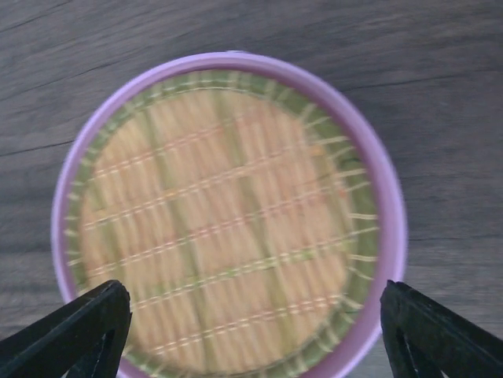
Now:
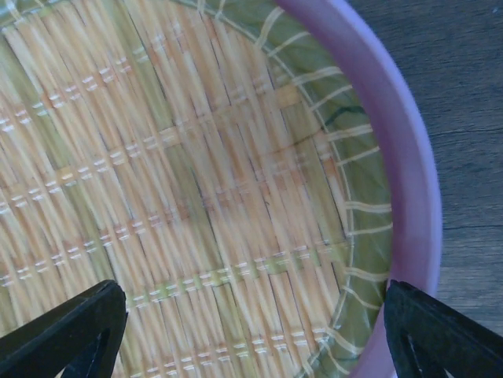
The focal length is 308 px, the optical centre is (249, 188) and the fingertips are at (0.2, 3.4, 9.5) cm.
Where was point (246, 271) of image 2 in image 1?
[286, 259]
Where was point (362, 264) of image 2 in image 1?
[361, 252]
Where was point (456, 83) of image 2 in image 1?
[420, 145]
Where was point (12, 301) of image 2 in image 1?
[126, 276]
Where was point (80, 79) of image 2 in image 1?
[188, 135]
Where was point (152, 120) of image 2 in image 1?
[231, 161]
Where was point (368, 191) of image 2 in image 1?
[364, 207]
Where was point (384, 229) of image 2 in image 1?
[375, 229]
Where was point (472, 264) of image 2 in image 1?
[439, 265]
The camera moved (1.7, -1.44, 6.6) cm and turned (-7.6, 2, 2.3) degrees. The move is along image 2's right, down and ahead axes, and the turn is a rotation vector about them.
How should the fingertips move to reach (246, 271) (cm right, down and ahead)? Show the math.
Same point in image 1: (286, 259)
Lens distortion: small
Corrected for the turn = (286, 259) rotated by (7.6, -2, -2.3) degrees = (276, 216)
Parallax in y = 216 - 271 = -55 px
Pixels from centre = 216 - 188 = 28 px
Depth = (focal length * move down - pixels from centre * move ahead) / parallax = (308 * (-1.44) - 28 * 6.6) / (-55) = (-443.52 - 184.8) / (-55) = -628.32 / (-55) = 11.4 cm
Right of the camera = (x - centre x) * depth / focal length = (246 - 249) * 11.4 / 308 = -0.1 cm
Down from the camera = (y - centre y) * depth / focal length = (271 - 188) * 11.4 / 308 = 3.1 cm
Offset = (right, down, depth) - fingertips = (-0.1, 3.1, 11.4) - (0.2, 3.4, 9.5) = (-0.3, -0.3, 1.9) cm
Would the fingertips close on that exact spot? no
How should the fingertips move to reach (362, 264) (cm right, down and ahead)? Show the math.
Same point in image 1: (361, 252)
Lens distortion: small
Corrected for the turn = (361, 252) rotated by (7.6, -2, -2.3) degrees = (349, 206)
Parallax in y = 206 - 264 = -58 px
Pixels from centre = 206 - 188 = 18 px
Depth = (focal length * move down - pixels from centre * move ahead) / parallax = (308 * (-1.44) - 18 * 6.6) / (-58) = (-443.52 - 118.8) / (-58) = -562.32 / (-58) = 9.7 cm
Right of the camera = (x - centre x) * depth / focal length = (362 - 249) * 9.7 / 308 = 3.6 cm
Down from the camera = (y - centre y) * depth / focal length = (264 - 188) * 9.7 / 308 = 2.4 cm
Offset = (right, down, depth) - fingertips = (3.6, 2.4, 9.7) - (0.2, 3.4, 9.5) = (3.4, -1.0, 0.2) cm
Would the fingertips close on that exact spot? maybe
